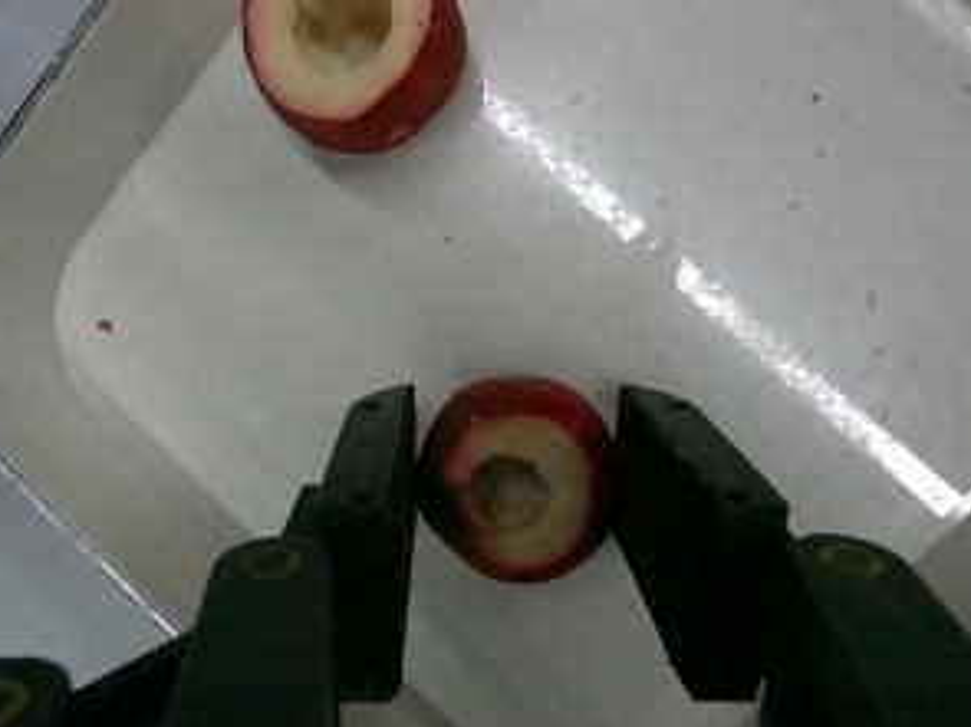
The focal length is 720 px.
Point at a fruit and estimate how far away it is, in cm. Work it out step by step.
Pixel: (357, 60)
Opposite edges: (255, 77), (459, 77)
Size in the image = 459 − 255 = 204 px
Real size ≈ 2.8 cm
Distance = focal length × real size ÷ size in the image = 720 × 2.8 ÷ 204 = 9.9 cm
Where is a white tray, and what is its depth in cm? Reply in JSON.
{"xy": [775, 205], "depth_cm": 10.4}
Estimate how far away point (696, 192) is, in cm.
10.6
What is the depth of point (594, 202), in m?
0.108
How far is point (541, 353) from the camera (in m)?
0.111
